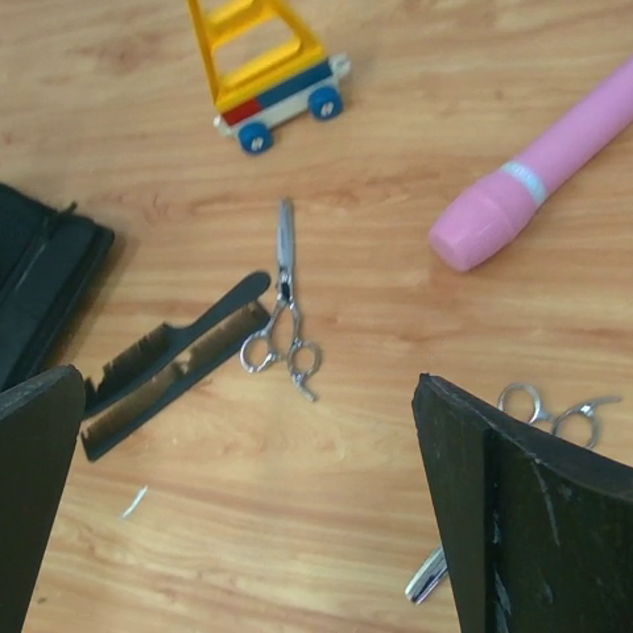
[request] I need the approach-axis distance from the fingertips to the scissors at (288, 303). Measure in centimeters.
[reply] 19.7 centimetres.
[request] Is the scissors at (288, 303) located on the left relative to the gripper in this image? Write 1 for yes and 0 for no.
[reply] 0
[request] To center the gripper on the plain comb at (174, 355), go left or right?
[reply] Left.
